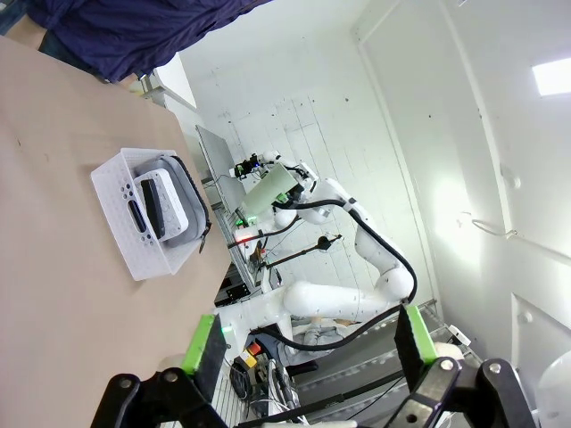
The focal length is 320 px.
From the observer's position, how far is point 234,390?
104.4 centimetres

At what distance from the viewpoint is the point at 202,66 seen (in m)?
3.203

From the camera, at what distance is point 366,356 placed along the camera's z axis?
3235 millimetres

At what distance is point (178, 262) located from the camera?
521 millimetres

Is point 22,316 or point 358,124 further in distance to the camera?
point 358,124

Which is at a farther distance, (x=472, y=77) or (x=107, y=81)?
(x=472, y=77)

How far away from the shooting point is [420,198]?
331.0 centimetres

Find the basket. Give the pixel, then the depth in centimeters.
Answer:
[121,234], 47.2 centimeters

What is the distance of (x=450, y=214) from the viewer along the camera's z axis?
2.780 metres

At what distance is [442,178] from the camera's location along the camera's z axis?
270.3 centimetres

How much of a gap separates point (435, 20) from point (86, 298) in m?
2.442

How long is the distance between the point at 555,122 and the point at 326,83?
246.6cm

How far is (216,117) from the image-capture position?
3330 millimetres

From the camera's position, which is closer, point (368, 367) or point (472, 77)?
point (472, 77)

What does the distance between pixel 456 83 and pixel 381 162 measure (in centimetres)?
153.7

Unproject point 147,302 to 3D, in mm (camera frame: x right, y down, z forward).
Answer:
(-235, 143, 503)

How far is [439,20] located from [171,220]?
219.7 cm

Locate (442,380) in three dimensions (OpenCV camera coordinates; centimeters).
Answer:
(5.0, 5.2, 8.7)
